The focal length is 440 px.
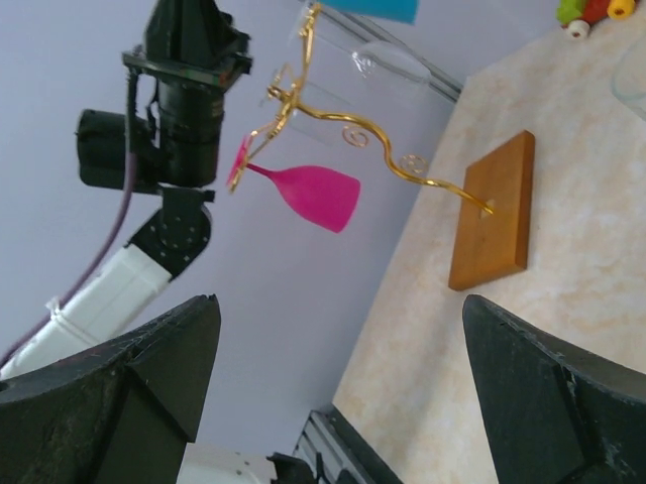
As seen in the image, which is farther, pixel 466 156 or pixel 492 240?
pixel 466 156

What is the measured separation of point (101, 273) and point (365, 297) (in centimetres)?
55.4

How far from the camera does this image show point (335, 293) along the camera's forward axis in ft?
2.836

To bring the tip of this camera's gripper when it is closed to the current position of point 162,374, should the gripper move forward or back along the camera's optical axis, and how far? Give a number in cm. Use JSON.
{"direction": "back", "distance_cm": 4.4}

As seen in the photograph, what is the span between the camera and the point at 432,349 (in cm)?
59.6

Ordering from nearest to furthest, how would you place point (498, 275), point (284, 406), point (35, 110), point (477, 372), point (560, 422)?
point (560, 422), point (477, 372), point (498, 275), point (35, 110), point (284, 406)

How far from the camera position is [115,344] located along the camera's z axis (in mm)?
102

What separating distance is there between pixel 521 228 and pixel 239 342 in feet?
1.748

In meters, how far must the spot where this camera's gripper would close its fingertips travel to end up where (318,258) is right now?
0.706

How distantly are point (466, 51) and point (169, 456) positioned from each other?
87.4 cm

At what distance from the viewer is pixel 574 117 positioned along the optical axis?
21.01 inches

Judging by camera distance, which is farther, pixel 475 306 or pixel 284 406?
pixel 284 406

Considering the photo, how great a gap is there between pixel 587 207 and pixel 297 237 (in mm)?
515

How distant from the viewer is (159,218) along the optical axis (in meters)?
0.423

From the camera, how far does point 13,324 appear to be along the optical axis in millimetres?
713

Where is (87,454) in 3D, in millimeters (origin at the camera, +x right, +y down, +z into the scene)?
(-40, 36, 76)

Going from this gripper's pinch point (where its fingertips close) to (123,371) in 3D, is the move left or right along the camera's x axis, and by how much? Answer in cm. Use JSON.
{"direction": "left", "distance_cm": 4.5}

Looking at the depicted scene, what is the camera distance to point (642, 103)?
308 mm

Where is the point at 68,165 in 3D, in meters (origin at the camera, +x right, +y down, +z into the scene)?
(-0.415, -0.124, 0.734)

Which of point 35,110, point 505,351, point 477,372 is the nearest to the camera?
point 505,351

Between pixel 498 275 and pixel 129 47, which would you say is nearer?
pixel 498 275

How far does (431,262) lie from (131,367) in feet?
2.117

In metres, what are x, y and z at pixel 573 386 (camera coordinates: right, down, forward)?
(0.045, 0.026, 0.075)

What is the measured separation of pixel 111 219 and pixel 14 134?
19.0 centimetres

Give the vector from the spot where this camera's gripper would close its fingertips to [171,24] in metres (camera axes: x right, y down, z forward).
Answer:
(-0.117, -0.182, 0.179)

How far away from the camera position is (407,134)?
911 mm

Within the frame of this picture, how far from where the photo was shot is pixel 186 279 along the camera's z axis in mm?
786
